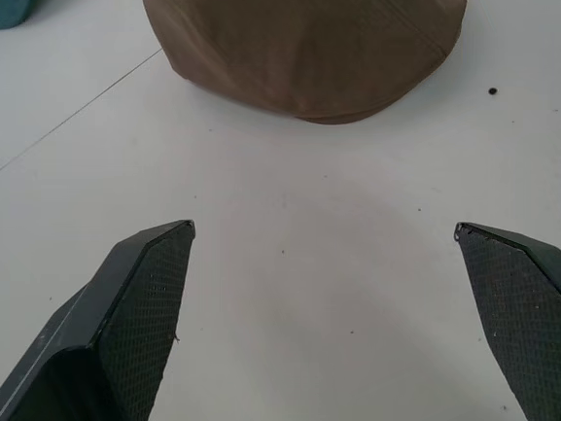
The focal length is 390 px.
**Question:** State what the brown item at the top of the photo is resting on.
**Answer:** A white surface

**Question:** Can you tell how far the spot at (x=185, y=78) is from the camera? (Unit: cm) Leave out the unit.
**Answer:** 30

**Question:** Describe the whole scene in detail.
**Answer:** A brown flat cap lies on a white surface marked with small dark specks and a thin dark line, and its upper part is cut off by the top of the photo. Two dark gripper fingers with textured inner faces reach in from the lower left and right. A bit of a teal object shows in the top left corner.

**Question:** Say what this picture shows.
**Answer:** The picture shows a brown flat cap on a speckled white surface, seen between two dark gripper fingers.

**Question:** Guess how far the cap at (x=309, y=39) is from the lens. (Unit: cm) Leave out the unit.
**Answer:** 22

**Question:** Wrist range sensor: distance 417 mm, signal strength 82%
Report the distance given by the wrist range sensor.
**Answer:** 417 mm

